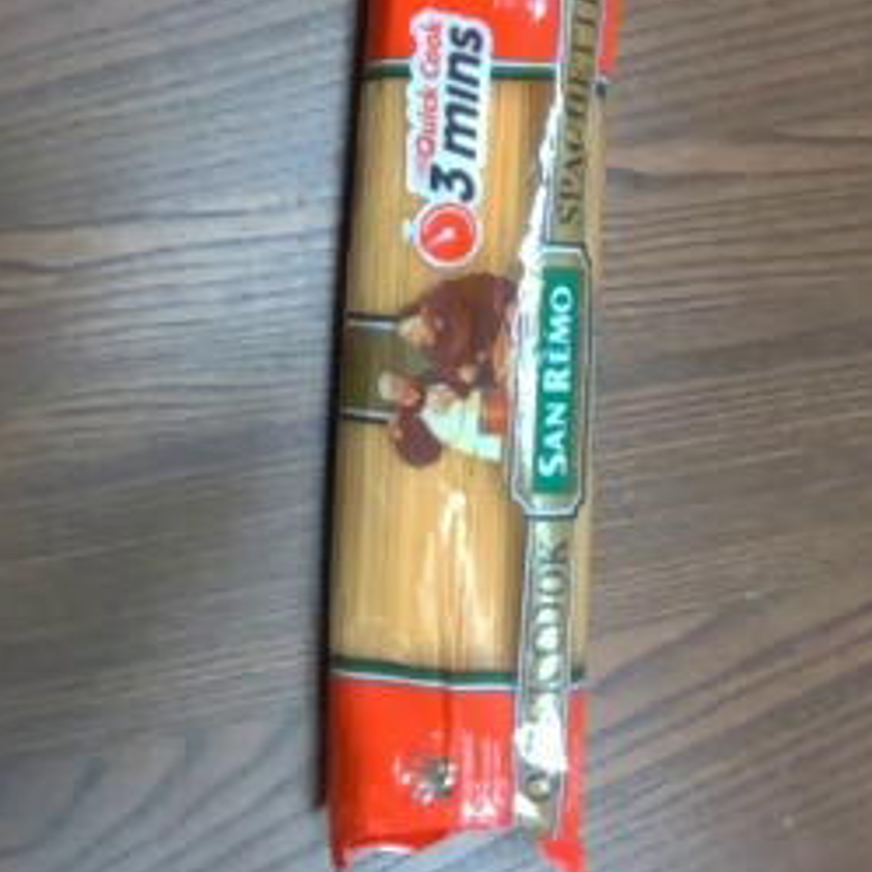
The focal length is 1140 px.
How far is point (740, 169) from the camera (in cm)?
39.9
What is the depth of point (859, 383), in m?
0.411
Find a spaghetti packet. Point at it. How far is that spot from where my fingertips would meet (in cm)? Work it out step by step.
Where the fingertips would meet: pixel (402, 700), depth ~ 9.5 cm
Spaghetti packet: pixel (460, 488), depth ~ 33.4 cm
Forward = object depth - fingertip depth = 33.4 - 9.5 = 23.9 cm
Right of the fingertips ~ 1.4 cm
Down from the fingertips ~ 2.2 cm
Total distance = sqrt(forward**2 + right**2 + down**2) = sqrt(23.9**2 + 1.4**2 + 2.2**2) = 24.0 cm
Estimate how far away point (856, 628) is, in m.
0.411
